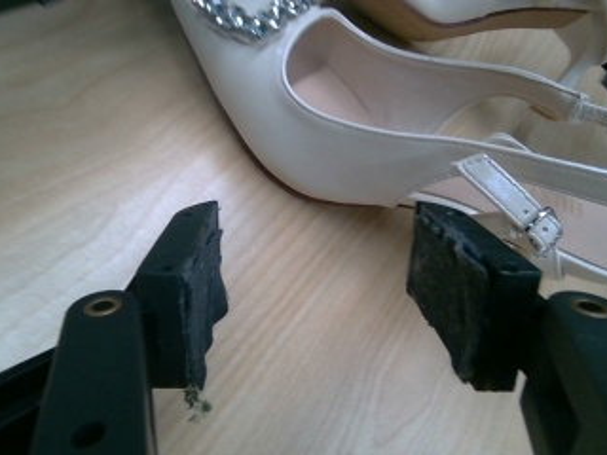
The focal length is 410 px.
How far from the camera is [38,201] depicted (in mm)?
136

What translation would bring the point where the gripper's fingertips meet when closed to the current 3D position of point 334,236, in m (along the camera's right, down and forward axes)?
(0.012, 0.002, 0.078)

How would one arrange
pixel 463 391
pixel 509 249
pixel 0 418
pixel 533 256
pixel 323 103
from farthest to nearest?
pixel 323 103, pixel 463 391, pixel 533 256, pixel 509 249, pixel 0 418

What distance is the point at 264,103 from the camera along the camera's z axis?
0.166 m

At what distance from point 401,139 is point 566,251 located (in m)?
0.072

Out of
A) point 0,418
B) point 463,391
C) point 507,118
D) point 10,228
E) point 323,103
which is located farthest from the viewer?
point 507,118

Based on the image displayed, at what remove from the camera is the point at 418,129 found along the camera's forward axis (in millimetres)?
206

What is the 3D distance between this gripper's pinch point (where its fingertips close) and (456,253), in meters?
0.039

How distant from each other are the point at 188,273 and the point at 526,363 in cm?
6.4

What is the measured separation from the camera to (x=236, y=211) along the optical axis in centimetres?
17.1

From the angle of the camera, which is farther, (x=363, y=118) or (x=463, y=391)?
(x=363, y=118)

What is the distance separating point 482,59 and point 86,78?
0.297 m

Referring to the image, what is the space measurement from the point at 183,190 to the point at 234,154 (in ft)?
0.105

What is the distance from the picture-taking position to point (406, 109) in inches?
7.97

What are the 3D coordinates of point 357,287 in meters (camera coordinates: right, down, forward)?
(0.023, 0.026, 0.183)

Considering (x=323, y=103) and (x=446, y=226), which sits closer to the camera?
(x=446, y=226)

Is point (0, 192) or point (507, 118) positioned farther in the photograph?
point (507, 118)

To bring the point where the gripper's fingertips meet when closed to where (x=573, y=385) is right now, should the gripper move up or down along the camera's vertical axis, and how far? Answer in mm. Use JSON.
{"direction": "down", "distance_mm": 21}

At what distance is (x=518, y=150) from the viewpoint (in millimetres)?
134

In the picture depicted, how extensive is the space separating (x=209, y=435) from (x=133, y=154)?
0.108 metres

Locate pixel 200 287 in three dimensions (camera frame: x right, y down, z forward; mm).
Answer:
(-21, 12, 80)

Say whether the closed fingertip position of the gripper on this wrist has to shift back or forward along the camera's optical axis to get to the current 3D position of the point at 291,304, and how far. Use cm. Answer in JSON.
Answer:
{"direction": "forward", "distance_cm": 5.2}

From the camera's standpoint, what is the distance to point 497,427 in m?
0.185

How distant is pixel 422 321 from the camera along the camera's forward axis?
0.191 meters

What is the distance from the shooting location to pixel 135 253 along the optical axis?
144 mm

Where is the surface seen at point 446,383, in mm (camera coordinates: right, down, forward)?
(62, 68, 182)

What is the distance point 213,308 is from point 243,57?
0.375 ft
